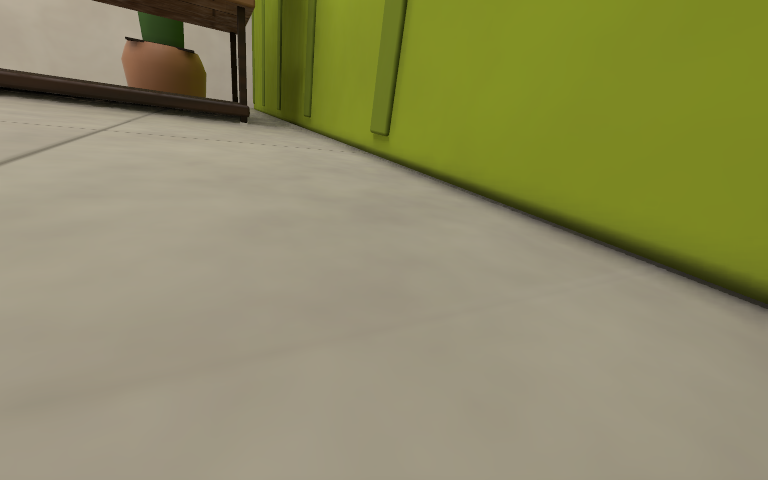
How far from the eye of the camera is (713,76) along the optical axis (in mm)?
217

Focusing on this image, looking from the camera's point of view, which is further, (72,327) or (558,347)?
(558,347)

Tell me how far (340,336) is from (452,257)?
0.377 ft

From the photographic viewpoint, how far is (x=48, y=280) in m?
0.128

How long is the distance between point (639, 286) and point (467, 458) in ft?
0.661

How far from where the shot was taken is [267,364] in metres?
0.103

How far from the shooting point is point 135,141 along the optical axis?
0.457 meters

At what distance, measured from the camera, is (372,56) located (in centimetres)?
67.3

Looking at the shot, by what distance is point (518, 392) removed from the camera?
107mm

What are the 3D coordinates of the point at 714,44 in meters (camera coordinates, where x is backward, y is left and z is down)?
(-0.216, -0.233, -0.138)

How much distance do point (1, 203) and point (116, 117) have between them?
69.3 cm

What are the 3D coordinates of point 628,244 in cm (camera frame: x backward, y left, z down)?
(-27.0, -21.5, 0.4)

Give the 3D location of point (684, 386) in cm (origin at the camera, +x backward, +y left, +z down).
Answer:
(-12.2, -12.0, 5.9)

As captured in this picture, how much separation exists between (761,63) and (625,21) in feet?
0.339

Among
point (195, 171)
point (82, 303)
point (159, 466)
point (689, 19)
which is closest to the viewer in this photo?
point (159, 466)

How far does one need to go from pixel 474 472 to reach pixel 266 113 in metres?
2.394

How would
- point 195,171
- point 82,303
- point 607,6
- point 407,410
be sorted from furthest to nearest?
point 195,171
point 607,6
point 82,303
point 407,410

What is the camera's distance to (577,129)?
300 mm

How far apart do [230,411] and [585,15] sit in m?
0.403

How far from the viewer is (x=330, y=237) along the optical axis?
21.5cm

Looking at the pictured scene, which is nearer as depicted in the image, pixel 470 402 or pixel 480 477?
pixel 480 477

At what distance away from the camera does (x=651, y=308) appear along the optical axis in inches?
7.18

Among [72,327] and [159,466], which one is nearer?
[159,466]
